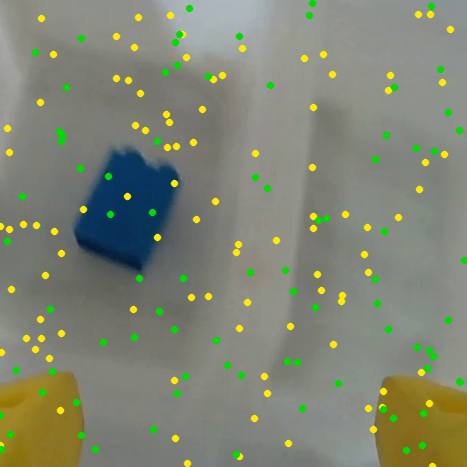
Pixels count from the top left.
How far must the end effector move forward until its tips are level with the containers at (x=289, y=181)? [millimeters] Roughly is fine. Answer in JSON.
{"result_mm": 103}
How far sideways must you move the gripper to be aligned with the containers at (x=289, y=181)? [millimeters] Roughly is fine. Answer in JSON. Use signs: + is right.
{"right_mm": 19}
